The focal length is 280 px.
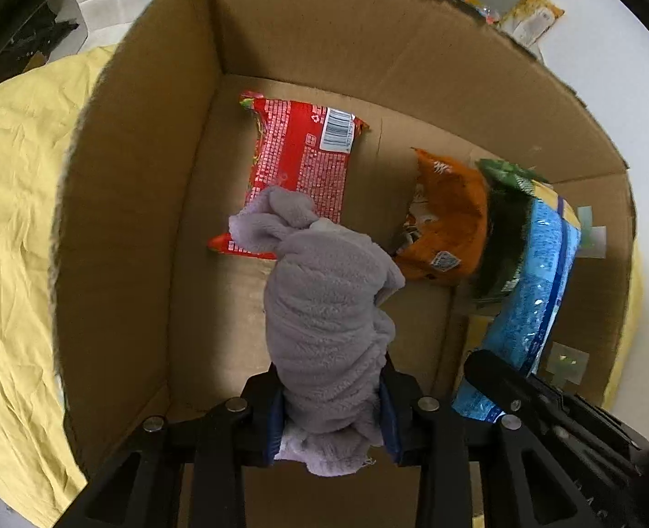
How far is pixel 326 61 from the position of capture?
0.14 metres

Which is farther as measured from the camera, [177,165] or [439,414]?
[177,165]

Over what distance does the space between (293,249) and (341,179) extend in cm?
7.5

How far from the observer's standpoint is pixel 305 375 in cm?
7.7

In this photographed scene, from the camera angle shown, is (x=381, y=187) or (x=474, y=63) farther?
(x=381, y=187)

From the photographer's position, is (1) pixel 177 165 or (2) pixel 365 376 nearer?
(2) pixel 365 376

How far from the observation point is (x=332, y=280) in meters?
0.07

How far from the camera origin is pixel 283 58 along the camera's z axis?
0.14m

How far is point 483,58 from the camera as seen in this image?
10.1cm

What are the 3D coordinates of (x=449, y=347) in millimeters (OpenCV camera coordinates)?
(94, 62, 190)

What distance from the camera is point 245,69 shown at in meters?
0.15

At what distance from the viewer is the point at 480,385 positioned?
0.352ft

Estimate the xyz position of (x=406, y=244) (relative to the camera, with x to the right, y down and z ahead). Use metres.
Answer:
(0.043, -0.010, 0.144)

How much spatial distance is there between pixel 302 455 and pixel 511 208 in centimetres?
20.1

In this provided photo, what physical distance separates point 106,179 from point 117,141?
0.045ft

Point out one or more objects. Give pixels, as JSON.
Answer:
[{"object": "cardboard box", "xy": [307, 33]}]

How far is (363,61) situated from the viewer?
131mm

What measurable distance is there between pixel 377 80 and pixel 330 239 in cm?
13.3
